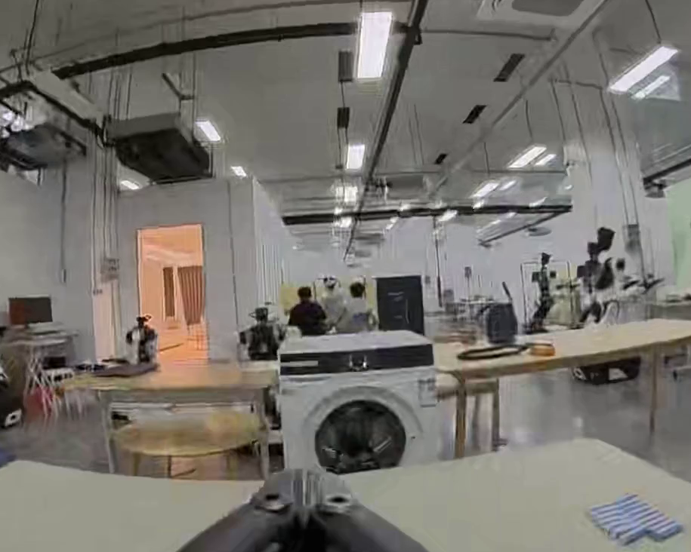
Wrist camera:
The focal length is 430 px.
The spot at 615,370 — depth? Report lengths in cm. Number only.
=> 375.5
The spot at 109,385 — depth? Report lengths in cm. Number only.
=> 154.7
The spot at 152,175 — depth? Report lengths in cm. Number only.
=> 605.2
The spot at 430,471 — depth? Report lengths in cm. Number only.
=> 102.0
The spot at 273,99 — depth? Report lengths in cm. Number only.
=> 826.1
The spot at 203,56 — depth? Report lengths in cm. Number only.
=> 652.3
